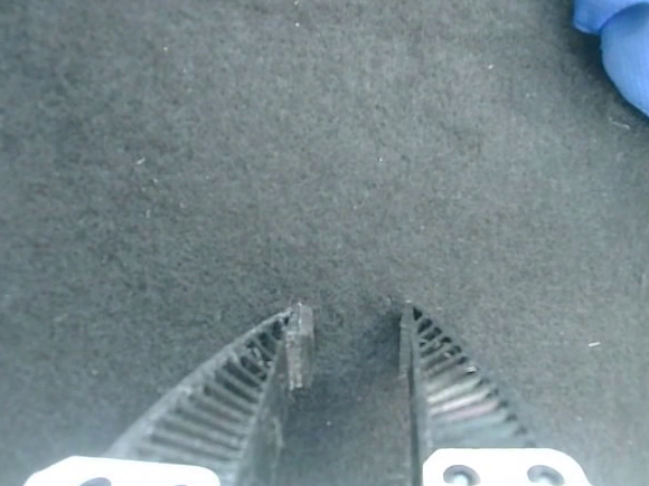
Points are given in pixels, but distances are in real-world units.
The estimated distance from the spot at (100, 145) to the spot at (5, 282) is 1.7in.
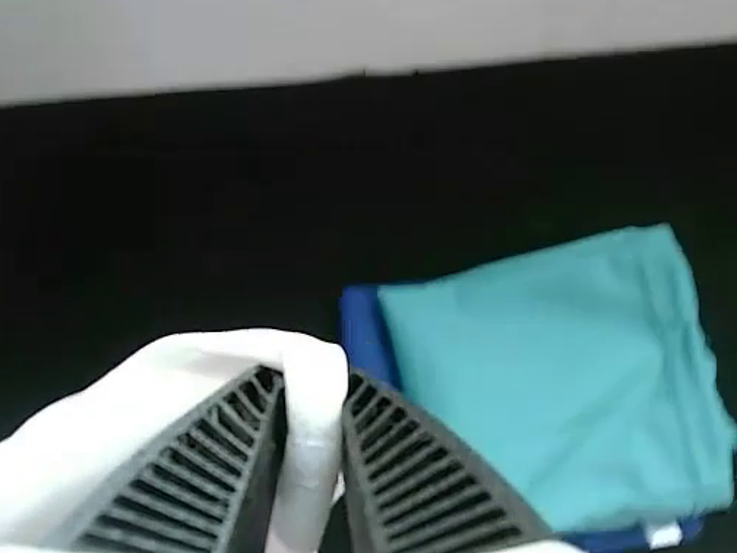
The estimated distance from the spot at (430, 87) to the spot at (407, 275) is 6.9in.
